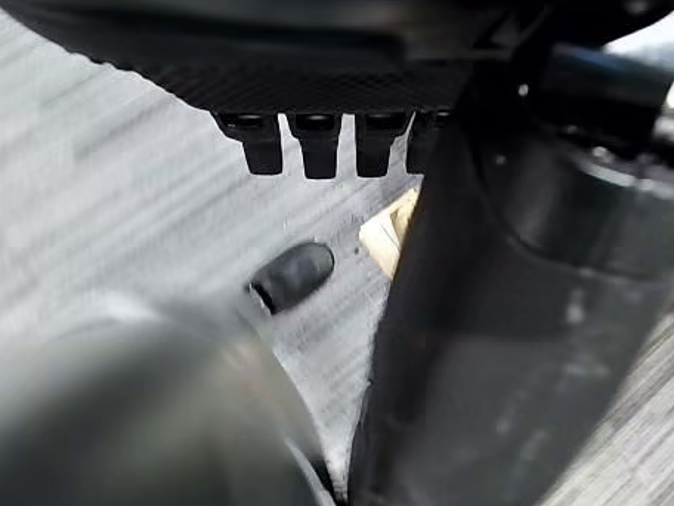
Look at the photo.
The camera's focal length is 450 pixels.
depth at the surface at x=124, y=343: 0.146 m
the surface at x=522, y=30 to the surface at x=518, y=451 straight line: 0.053 m
the surface at x=220, y=42 distance to camera: 0.053 m
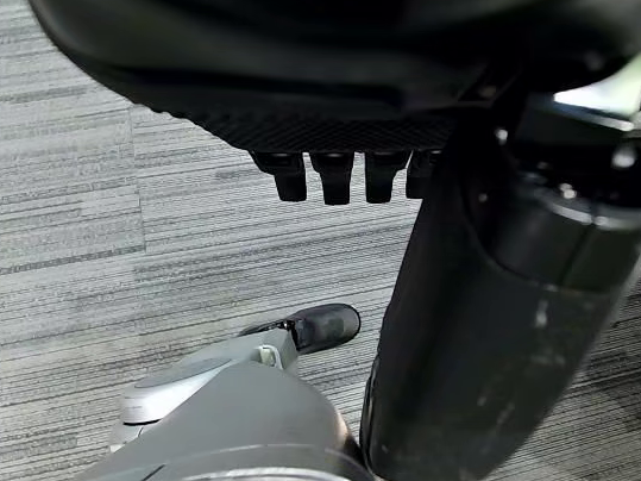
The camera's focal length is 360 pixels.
depth at the surface at x=5, y=268: 0.623 m
the surface at x=55, y=183 to the surface at x=357, y=244 straight line: 0.501 m
the surface at x=218, y=231 distance to camera: 0.618 m
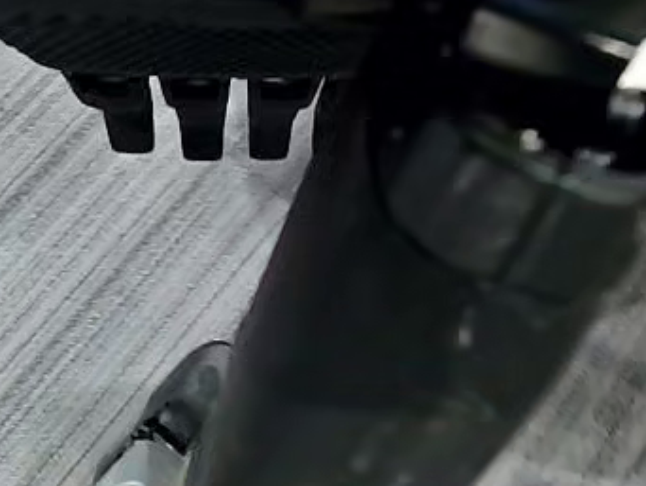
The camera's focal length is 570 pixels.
depth at the surface at x=38, y=40: 0.069 m
the surface at x=53, y=411 to the surface at x=575, y=265 straight line: 0.604 m
the surface at x=567, y=439 distance to camera: 0.645 m
